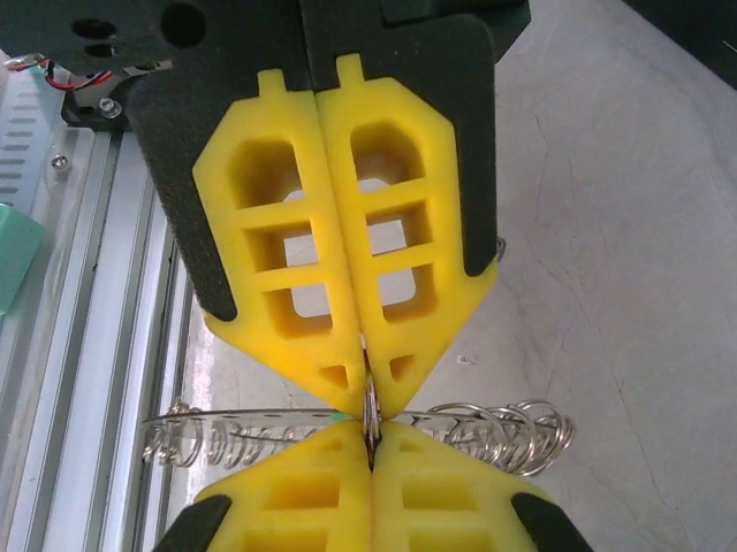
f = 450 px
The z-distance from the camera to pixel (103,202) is 11.6 inches.
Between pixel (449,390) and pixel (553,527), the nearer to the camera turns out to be pixel (553,527).
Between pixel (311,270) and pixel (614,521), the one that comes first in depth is pixel (311,270).
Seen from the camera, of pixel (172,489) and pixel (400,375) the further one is pixel (172,489).
